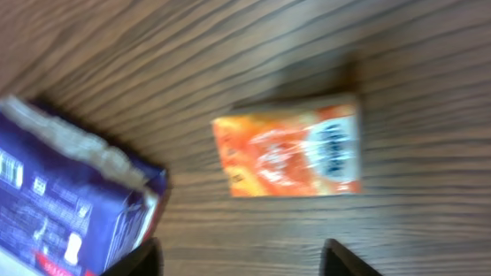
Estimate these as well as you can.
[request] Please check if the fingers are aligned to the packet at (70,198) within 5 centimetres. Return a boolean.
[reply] False
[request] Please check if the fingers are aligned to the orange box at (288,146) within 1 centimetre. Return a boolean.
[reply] False
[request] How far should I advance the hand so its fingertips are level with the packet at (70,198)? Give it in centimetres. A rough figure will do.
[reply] Estimated 8 centimetres.
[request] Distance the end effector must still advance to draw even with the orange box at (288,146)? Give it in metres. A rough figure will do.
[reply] About 0.07 metres, forward only.
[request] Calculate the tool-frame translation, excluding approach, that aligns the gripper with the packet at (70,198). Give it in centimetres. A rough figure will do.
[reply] Go 11 centimetres to the left and 3 centimetres down.
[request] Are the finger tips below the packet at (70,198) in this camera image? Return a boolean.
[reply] True.
